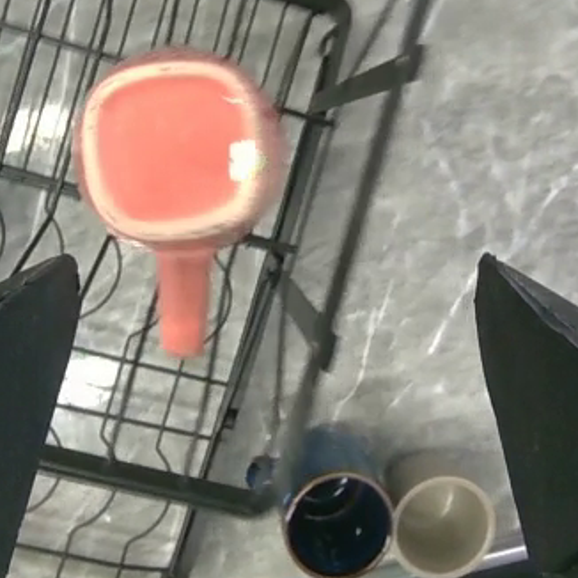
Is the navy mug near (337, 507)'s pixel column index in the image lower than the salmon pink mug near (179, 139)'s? No.
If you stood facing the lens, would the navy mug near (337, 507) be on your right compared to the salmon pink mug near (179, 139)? No.
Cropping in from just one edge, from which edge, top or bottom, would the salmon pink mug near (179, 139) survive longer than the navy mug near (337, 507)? Bottom.
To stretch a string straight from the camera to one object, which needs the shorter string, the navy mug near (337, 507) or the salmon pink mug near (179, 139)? The salmon pink mug.
